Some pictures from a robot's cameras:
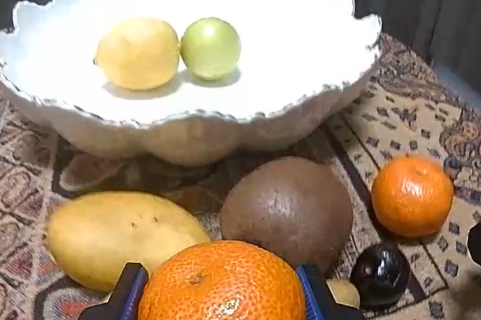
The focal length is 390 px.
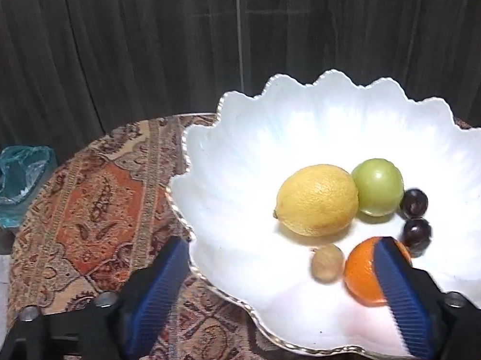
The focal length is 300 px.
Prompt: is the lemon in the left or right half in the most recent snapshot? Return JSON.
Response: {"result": "right"}

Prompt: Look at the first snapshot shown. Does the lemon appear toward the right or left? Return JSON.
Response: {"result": "left"}

